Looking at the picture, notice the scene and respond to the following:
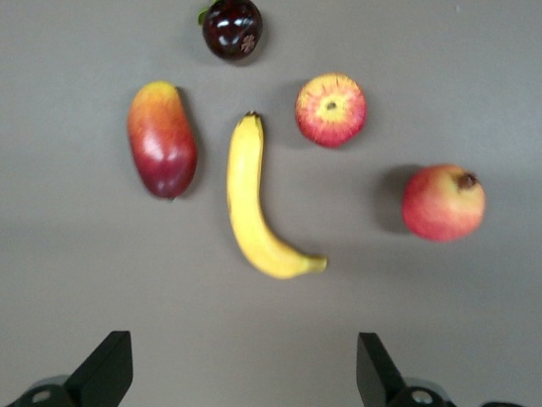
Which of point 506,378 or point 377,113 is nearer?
point 377,113

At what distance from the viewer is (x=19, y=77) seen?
43.0 cm

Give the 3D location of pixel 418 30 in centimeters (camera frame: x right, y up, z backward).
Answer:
(15.7, 18.4, -40.8)

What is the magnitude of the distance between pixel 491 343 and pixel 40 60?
621mm

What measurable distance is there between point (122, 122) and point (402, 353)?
0.431m

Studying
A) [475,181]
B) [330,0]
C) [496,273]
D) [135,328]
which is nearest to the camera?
[475,181]

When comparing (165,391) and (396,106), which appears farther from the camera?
(165,391)

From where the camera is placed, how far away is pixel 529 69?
0.410 metres

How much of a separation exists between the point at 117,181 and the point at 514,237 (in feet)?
1.525

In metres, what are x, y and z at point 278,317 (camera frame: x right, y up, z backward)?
(0.009, -0.139, -0.465)

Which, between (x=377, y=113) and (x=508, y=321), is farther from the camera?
(x=508, y=321)

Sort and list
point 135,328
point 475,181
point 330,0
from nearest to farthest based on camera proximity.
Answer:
point 475,181 → point 330,0 → point 135,328

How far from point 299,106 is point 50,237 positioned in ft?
1.102

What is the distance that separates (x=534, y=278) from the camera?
1.461ft

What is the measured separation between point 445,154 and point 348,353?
261 millimetres

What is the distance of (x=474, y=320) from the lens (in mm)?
456

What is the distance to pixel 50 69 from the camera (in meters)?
0.428

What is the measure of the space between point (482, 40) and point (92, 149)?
446 mm

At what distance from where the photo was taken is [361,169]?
0.434 metres

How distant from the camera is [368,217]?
17.38 inches

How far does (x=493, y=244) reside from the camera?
44.1 centimetres

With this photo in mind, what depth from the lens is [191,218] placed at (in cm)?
45.0

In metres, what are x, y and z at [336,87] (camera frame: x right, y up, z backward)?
(0.061, 0.108, -0.359)
